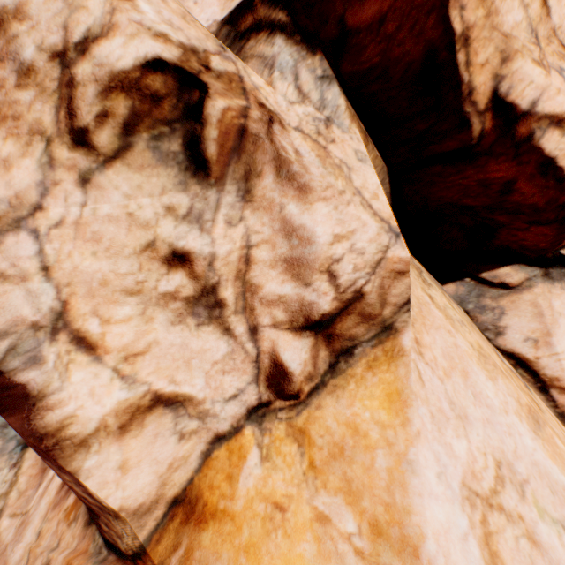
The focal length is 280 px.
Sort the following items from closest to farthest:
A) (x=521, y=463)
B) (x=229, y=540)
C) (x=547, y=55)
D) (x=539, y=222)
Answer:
1. (x=229, y=540)
2. (x=521, y=463)
3. (x=547, y=55)
4. (x=539, y=222)

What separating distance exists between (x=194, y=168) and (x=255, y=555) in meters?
5.39

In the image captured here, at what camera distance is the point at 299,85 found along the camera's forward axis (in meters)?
5.04

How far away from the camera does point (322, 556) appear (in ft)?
11.6

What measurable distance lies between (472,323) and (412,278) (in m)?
2.51

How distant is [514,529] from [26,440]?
6755 mm

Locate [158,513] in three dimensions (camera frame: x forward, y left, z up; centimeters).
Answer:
(421, 185, -344)

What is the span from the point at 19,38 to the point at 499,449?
8.93 meters

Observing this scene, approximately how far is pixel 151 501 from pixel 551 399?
30.0 ft

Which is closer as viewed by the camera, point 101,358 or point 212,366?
point 101,358

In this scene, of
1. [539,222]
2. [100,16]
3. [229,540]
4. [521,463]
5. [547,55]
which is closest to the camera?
[100,16]

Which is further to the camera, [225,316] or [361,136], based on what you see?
[361,136]

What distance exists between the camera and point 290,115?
15.9ft

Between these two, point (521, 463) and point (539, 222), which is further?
point (539, 222)

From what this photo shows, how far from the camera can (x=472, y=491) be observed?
385 cm

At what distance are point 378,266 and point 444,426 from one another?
2.68 meters

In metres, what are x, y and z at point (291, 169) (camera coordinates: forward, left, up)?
(4.31, -0.14, 1.72)

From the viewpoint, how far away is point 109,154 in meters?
3.79

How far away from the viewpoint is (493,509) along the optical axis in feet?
12.4

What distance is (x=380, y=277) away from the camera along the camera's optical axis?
15.6 ft

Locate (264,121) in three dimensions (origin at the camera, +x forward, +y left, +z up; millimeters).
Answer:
(4324, 277, 2466)

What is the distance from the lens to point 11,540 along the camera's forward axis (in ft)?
22.1

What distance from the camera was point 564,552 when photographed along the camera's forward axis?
3.73 m
